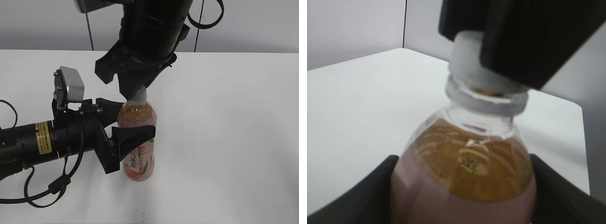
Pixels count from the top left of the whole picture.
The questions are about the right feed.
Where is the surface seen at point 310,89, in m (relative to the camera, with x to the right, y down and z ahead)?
(-0.261, -0.027, 0.415)

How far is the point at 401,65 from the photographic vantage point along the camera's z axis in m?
0.609

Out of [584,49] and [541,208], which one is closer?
[541,208]

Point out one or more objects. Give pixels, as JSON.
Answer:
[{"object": "white cap", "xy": [468, 65]}, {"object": "neck ring", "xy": [487, 102]}]

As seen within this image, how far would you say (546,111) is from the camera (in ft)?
1.703

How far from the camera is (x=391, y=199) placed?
0.333 ft

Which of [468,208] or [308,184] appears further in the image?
[308,184]

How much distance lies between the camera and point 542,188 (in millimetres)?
94

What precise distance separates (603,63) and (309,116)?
2.005ft

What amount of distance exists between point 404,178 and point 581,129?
483 mm

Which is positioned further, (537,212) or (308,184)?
(308,184)

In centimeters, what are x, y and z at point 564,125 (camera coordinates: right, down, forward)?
(22.4, 4.4, 47.7)

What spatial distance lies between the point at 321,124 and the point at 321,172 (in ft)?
0.313

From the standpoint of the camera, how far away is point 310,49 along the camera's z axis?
529 millimetres

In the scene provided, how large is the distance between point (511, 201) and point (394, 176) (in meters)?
0.047

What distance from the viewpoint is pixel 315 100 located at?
15.27 inches

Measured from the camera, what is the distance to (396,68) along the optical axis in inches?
22.98

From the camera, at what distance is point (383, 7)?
0.649 meters
